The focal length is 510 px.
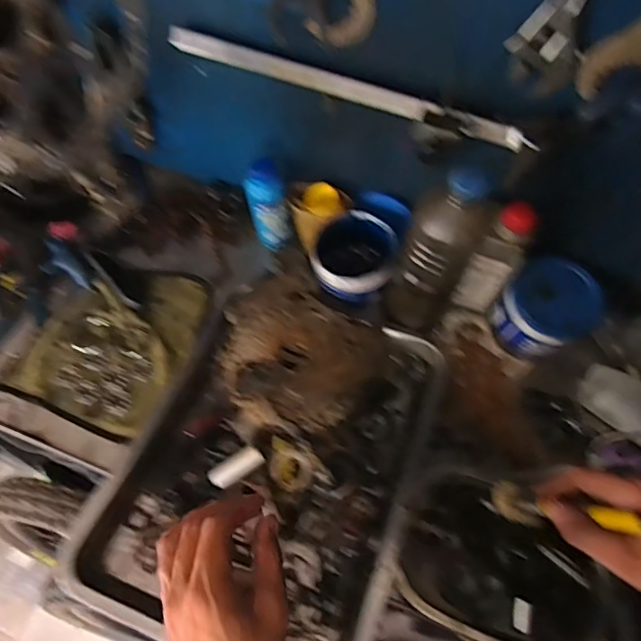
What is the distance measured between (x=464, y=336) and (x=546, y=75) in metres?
0.321

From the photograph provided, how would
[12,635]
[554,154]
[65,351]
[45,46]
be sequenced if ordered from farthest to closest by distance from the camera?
[12,635], [65,351], [554,154], [45,46]

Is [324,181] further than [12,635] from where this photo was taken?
No

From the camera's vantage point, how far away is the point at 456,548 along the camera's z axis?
528 mm

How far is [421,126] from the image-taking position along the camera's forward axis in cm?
50.2

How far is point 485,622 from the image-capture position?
500mm

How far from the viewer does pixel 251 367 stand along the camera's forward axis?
1.758ft

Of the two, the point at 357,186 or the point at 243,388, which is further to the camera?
the point at 357,186

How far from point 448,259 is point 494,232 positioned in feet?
0.306

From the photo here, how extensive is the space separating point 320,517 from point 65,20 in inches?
19.15

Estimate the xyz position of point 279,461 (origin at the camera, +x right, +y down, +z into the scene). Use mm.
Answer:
(-45, 156, 563)

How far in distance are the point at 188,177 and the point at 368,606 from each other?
0.616 meters

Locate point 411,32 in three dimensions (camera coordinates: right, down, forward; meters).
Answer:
(0.083, -0.261, 0.460)

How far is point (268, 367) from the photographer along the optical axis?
0.543 meters

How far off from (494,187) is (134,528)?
52.2cm

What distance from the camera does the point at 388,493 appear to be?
1.782ft

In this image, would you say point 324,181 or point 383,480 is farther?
point 324,181

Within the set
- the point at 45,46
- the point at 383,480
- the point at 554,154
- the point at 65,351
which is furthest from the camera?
the point at 65,351

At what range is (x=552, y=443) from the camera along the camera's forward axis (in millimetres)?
609

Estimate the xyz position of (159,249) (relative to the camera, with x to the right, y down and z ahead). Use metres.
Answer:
(-0.232, -0.102, 0.730)

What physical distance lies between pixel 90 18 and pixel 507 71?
336 mm

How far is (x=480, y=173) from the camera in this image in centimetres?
53.2

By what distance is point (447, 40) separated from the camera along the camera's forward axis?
0.448 meters
